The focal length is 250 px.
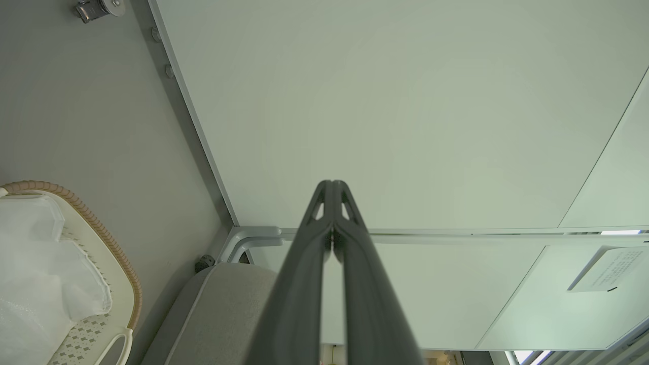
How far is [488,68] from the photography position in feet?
1.799

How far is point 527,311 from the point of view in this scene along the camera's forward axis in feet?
3.643

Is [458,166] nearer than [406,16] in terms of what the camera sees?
No

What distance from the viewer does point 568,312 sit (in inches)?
43.28

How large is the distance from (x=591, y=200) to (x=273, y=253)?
112.0 centimetres

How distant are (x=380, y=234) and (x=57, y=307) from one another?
84.3cm

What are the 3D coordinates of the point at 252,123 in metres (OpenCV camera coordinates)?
(-0.201, -0.143, 0.690)

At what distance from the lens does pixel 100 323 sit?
0.386 metres

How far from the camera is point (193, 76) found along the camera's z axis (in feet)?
2.036

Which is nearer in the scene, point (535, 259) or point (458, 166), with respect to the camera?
point (458, 166)

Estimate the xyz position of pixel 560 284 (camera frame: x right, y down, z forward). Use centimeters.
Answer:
(97.1, 45.1, 97.2)

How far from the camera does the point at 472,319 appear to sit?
1.207m

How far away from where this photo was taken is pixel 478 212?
815 mm

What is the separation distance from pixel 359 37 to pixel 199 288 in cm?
74.4

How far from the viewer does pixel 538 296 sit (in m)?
1.037

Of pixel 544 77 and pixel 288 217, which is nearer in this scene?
pixel 544 77

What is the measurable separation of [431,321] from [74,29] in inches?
65.39

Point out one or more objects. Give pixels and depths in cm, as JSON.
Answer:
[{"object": "basket", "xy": [102, 238], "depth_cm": 35.2}]
